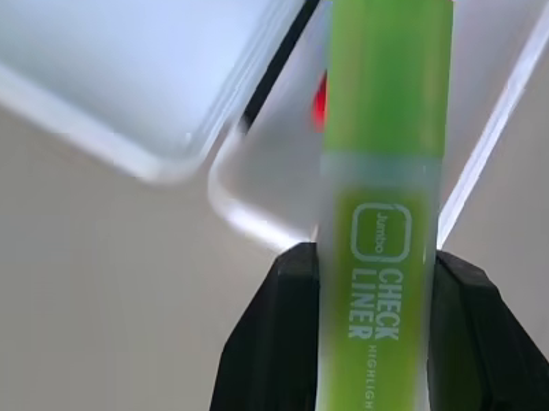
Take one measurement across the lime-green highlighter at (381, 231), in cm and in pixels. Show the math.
Actual size: about 2.3 cm
Endpoints: (320, 227), (435, 235)
Size in pixels = sqrt((435 - 320)^2 + (235 - 227)^2) = 115 px
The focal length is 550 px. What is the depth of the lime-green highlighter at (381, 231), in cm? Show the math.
Depth = focal length * actual size / size in pixels = 550 * 2.3 / 115 = 11.0 cm
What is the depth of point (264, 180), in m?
0.204
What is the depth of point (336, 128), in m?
0.108
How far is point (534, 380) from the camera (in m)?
0.084
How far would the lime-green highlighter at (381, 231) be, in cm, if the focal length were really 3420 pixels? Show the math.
Depth = focal length * actual size / size in pixels = 3420 * 2.3 / 115 = 68.4 cm
